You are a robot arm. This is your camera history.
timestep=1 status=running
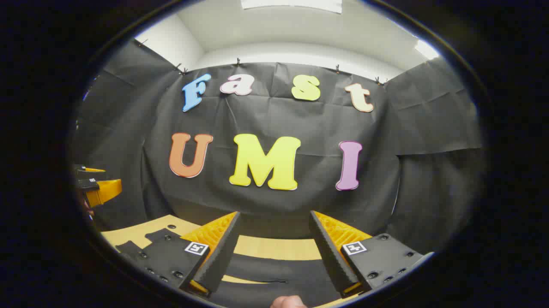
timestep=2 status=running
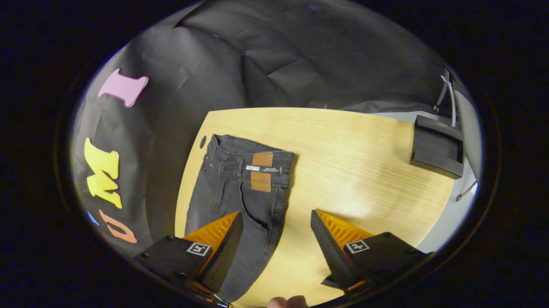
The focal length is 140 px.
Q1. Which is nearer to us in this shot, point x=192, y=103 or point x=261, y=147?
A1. point x=261, y=147

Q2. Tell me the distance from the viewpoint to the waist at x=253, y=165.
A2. 21.3 centimeters

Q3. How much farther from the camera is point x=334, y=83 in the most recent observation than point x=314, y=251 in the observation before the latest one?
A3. 14.7 centimeters

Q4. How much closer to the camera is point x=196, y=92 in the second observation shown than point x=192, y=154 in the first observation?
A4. 19.0 centimeters

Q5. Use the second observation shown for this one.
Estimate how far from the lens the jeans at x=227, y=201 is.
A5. 24.2 centimeters

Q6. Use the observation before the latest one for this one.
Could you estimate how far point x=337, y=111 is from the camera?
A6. 76.1 centimeters

